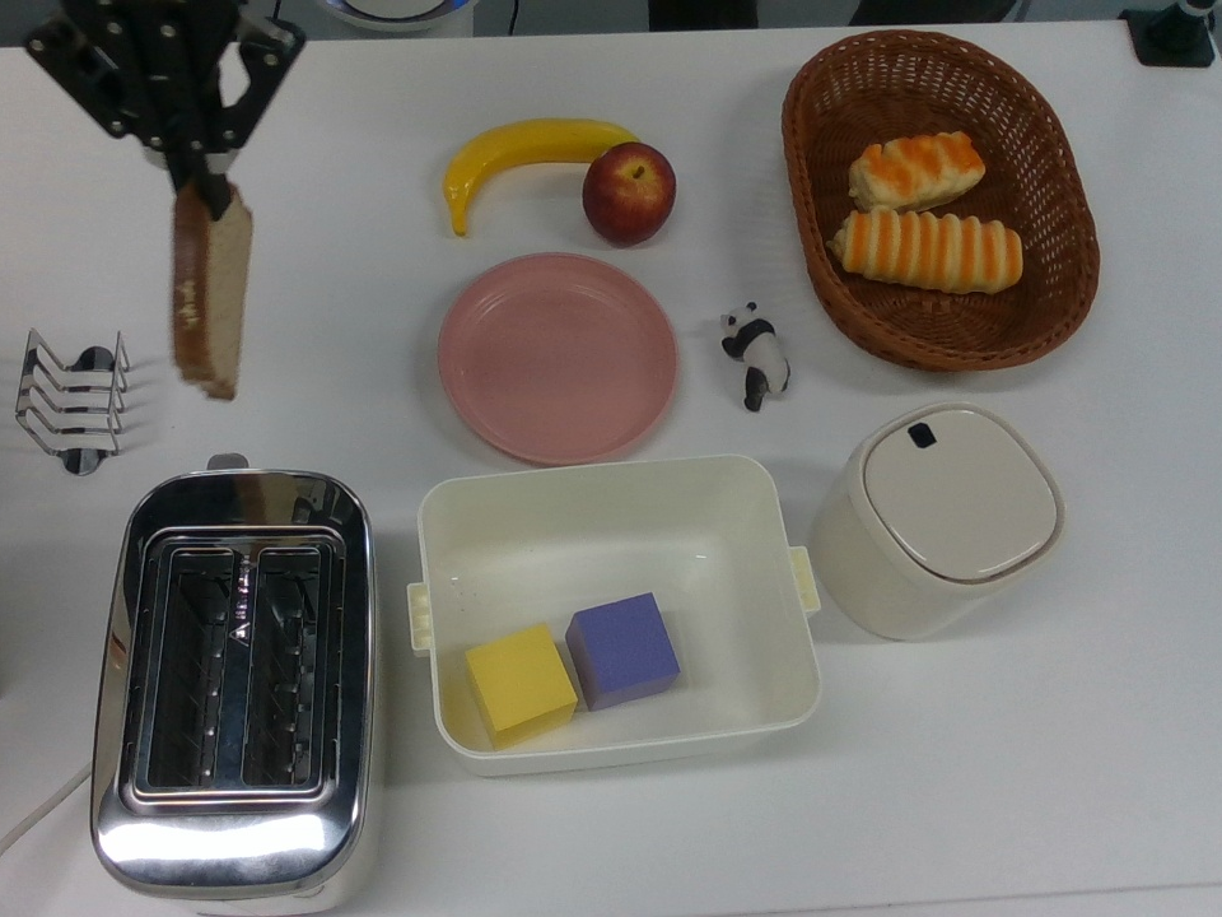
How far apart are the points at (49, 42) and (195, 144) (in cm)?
7.7
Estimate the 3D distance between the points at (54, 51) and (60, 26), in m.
0.012
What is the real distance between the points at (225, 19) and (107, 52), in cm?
5.9
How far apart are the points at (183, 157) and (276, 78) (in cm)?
7.9
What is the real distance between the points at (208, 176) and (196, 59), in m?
0.065
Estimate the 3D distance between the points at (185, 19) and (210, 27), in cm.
1.2
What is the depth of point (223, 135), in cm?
53.3
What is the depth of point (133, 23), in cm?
50.3
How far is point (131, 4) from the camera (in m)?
0.496
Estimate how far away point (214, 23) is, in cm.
49.4
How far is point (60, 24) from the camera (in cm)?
51.9
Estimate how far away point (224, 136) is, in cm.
53.3
